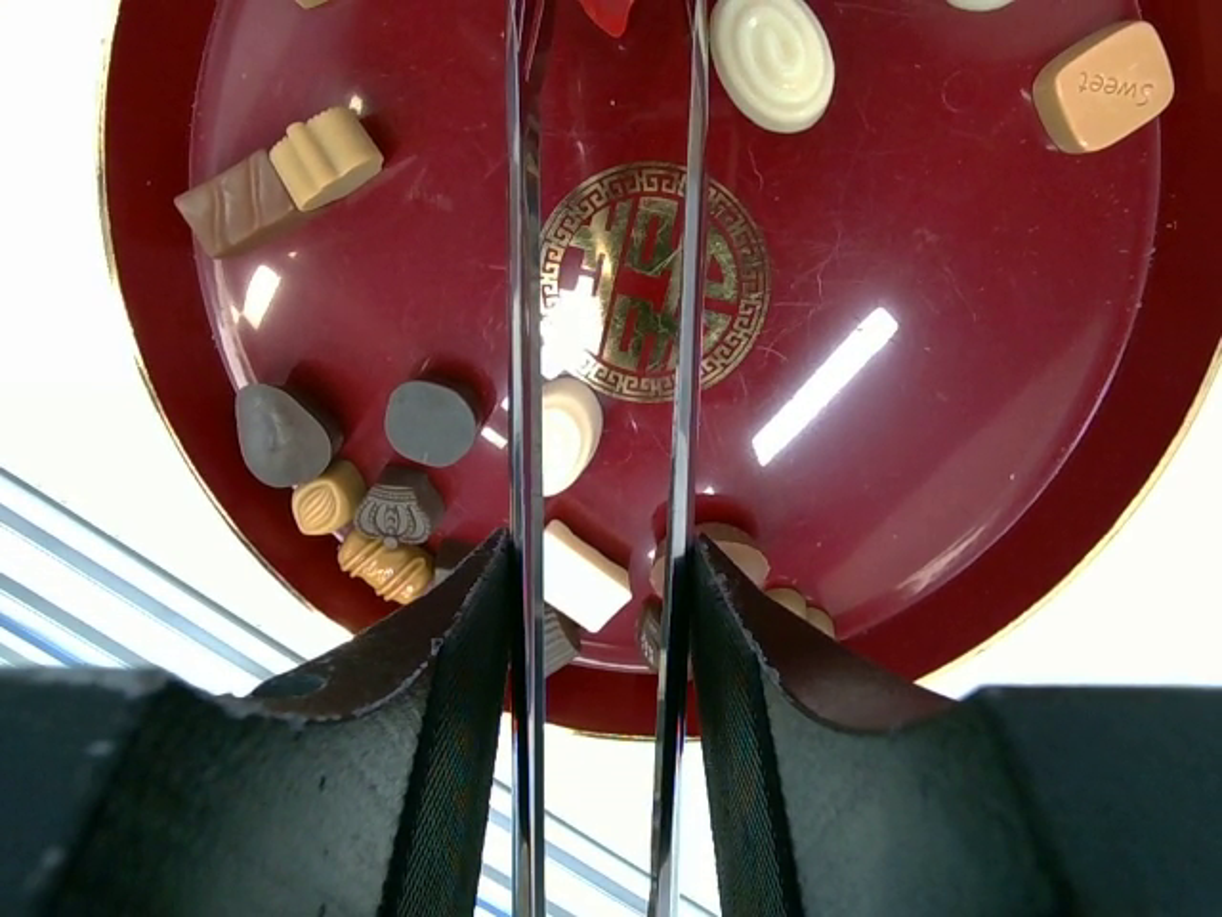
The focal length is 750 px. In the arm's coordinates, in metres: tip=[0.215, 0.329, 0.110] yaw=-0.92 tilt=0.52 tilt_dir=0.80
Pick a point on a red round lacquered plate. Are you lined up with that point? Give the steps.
Red round lacquered plate: pixel (965, 323)
Where the gripper would land: (631, 412)
Offset right in the picture ≈ 0.098 m
Offset up in the picture ≈ 0.030 m
Picture right, in the arm's axes = (cos(yaw), sin(yaw)) = (cos(-0.92), sin(-0.92)) = (0.606, -0.796)
Picture up, in the arm's axes = (-sin(yaw), cos(yaw)) = (0.796, 0.606)
Move = offset right · picture right + offset up · picture up = 0.098 · (0.606, -0.796) + 0.030 · (0.796, 0.606) = (0.083, -0.060) m
Goal = tip + move = (0.215, 0.329) + (0.083, -0.060) = (0.298, 0.269) m
Distance to move = √(0.083² + (-0.060)²) = 0.102 m
Lined up (within 0.02 m)? 0.102 ≥ 0.02, so no
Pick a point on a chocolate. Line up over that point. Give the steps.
Chocolate: pixel (239, 209)
Where the gripper would land: (631, 412)
Offset right in the picture ≈ -0.108 m
Offset up in the picture ≈ 0.061 m
Picture right, in the arm's axes = (cos(yaw), sin(yaw)) = (cos(-0.92), sin(-0.92)) = (0.606, -0.796)
Picture up, in the arm's axes = (-sin(yaw), cos(yaw)) = (0.796, 0.606)
Move = offset right · picture right + offset up · picture up = -0.108 · (0.606, -0.796) + 0.061 · (0.796, 0.606) = (-0.017, 0.123) m
Goal = tip + move = (0.215, 0.329) + (-0.017, 0.123) = (0.198, 0.452) m
Distance to move = √((-0.017)² + 0.123²) = 0.124 m
Already lined up (within 0.02 m)? 0.124 ≥ 0.02, so no
